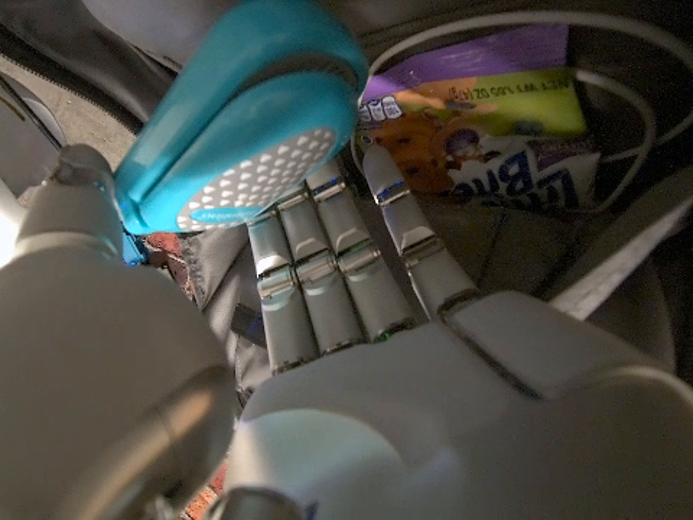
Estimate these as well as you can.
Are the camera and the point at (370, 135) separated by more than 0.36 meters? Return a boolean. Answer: False
